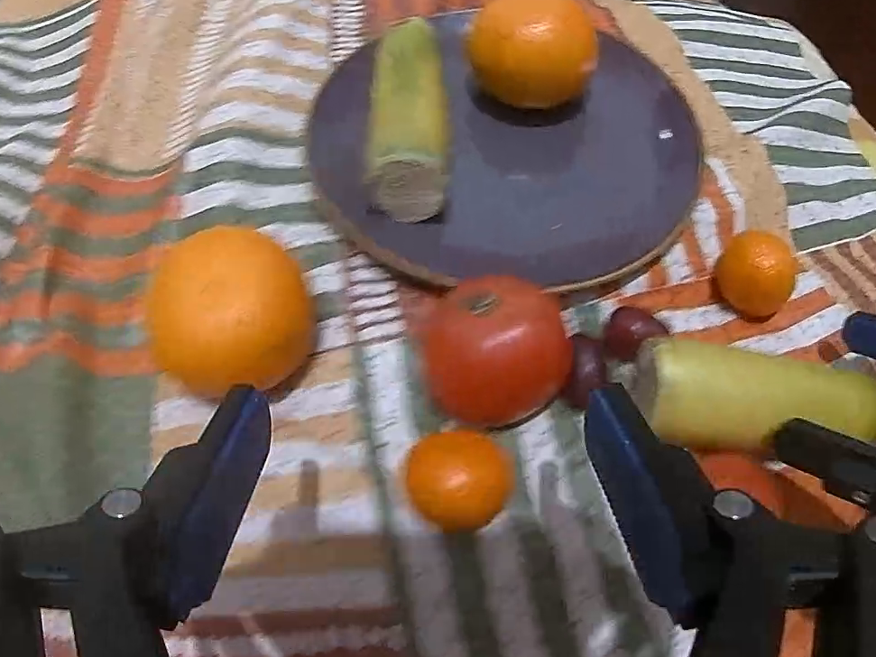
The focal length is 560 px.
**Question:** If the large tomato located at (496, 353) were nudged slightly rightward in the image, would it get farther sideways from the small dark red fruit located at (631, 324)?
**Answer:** no

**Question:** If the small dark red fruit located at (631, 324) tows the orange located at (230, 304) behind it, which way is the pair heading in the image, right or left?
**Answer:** right

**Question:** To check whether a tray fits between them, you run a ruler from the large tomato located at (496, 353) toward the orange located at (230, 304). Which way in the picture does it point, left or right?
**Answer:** left

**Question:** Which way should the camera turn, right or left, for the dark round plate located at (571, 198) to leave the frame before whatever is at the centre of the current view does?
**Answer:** left

